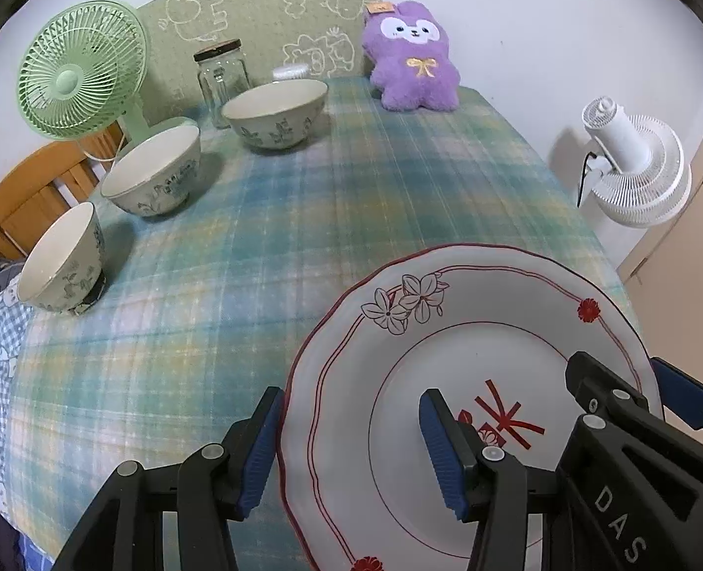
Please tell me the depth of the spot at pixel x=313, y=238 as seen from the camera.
25.2 cm
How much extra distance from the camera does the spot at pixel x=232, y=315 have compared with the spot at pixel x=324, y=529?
13.6 cm
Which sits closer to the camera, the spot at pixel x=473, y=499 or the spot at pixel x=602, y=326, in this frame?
the spot at pixel x=473, y=499
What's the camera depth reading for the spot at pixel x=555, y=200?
27.6 cm
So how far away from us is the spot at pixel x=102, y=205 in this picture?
33.8 cm
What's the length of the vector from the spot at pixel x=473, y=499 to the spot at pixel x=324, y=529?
5.5 cm
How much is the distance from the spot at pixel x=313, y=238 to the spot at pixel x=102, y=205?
37.0 cm
